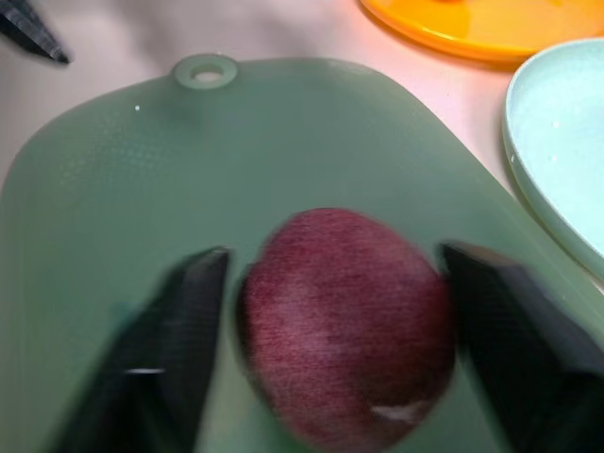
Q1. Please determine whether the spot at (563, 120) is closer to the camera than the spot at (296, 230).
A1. No.

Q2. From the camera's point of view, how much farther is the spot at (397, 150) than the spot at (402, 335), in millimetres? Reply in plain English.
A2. From the camera, the spot at (397, 150) is more distant than the spot at (402, 335) by 105 mm.

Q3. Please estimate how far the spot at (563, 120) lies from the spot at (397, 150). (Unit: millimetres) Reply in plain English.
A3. The segment joining the spot at (563, 120) and the spot at (397, 150) has a length of 102 mm.

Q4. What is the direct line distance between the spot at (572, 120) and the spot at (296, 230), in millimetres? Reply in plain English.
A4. From the spot at (572, 120) to the spot at (296, 230) it is 196 mm.

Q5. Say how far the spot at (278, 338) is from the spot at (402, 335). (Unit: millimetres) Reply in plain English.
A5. Taking depth into account, the spot at (278, 338) and the spot at (402, 335) are 26 mm apart.

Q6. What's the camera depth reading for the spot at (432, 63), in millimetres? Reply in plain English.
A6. Looking through the camera, the spot at (432, 63) is about 234 mm away.

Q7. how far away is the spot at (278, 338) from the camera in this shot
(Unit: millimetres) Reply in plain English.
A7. In this image, the depth of the spot at (278, 338) is roughly 81 mm.

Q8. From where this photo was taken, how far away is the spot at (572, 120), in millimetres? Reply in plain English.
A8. The spot at (572, 120) lies at roughly 203 mm from the camera.

